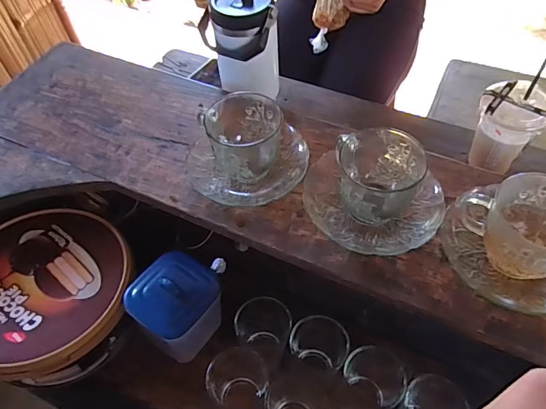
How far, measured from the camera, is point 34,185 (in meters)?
0.490

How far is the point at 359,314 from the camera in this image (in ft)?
1.808

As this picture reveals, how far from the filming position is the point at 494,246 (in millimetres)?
381

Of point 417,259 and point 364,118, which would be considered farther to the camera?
point 364,118

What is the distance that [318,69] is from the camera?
0.938 m

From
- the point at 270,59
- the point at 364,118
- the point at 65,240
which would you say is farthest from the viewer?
the point at 364,118

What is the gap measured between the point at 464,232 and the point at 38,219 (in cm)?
48.4

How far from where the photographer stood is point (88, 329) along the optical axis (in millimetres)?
438

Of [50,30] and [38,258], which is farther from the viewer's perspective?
[50,30]

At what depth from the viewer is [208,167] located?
1.632ft

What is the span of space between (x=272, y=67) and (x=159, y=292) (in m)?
0.360

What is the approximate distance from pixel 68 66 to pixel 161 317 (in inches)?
15.55

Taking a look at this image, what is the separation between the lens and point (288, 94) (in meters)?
0.791

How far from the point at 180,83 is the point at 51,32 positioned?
95.4 centimetres

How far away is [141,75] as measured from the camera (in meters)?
0.597

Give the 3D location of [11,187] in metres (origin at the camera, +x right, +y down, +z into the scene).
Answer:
(-0.296, -0.019, 0.487)

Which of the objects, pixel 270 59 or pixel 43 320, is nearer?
pixel 43 320

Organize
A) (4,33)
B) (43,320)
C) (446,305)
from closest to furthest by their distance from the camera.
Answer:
(446,305) < (43,320) < (4,33)

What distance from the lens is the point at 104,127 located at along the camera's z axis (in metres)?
0.544

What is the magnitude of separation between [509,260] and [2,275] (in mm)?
514

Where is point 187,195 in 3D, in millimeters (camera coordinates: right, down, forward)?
(-95, -10, 476)

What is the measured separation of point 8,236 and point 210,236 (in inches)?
9.73

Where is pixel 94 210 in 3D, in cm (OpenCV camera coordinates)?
(-24.9, 0.9, 60.1)
